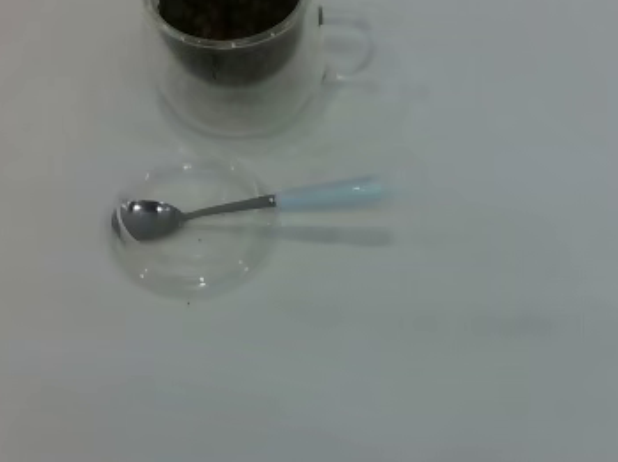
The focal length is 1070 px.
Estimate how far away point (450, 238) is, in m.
0.581
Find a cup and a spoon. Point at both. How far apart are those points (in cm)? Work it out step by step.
Cup: at (232, 89), depth ≈ 60.3 cm
Spoon: at (146, 218), depth ≈ 58.0 cm
Difference across the image ≈ 8.6 cm
Depth difference = 60.3 − 58.0 = 2.3 cm
Total distance = √(difference across the image² + depth difference²) = √(8.6² + 2.3²) = 8.9 cm
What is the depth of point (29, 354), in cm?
54.0
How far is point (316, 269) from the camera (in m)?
0.569
